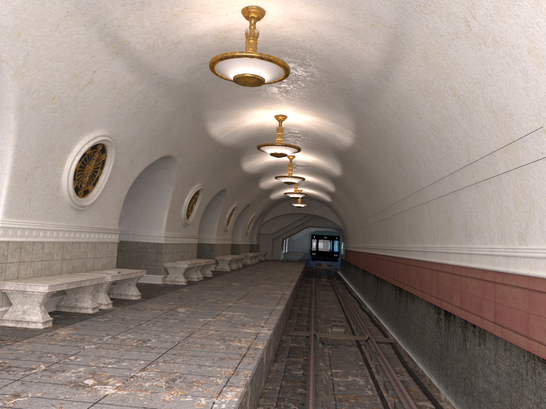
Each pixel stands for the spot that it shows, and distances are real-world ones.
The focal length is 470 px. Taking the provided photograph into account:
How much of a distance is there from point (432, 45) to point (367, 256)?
1335cm

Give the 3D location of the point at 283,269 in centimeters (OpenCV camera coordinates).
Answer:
(45, 282, 2038)

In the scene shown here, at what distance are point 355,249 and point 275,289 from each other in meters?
11.6

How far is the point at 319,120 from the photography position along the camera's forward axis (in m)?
10.4

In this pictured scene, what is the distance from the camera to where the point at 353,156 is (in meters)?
11.9

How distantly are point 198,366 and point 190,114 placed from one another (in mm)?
5813

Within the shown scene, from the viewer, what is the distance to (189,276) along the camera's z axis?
1264 cm

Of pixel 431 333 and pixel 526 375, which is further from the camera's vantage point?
pixel 431 333

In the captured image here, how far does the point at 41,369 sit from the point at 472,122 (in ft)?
15.6

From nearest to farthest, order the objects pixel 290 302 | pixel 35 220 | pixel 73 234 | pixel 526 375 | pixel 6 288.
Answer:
pixel 526 375, pixel 6 288, pixel 35 220, pixel 73 234, pixel 290 302

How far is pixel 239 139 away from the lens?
12.2m

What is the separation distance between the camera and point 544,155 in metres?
3.88

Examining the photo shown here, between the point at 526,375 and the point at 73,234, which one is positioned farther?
the point at 73,234

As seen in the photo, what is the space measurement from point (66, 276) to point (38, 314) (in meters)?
1.17

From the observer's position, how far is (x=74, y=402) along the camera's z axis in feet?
10.3

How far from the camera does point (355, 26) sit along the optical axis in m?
5.61

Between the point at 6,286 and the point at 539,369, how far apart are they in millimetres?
5637

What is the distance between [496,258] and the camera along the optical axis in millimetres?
5061

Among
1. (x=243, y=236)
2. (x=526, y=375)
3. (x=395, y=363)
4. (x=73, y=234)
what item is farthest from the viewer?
(x=243, y=236)

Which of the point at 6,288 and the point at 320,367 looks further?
the point at 320,367

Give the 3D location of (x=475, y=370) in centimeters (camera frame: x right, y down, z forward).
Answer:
(251, 207, 587)

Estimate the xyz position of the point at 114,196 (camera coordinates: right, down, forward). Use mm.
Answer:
(-2802, -137, 8353)

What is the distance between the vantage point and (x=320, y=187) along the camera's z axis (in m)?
22.0
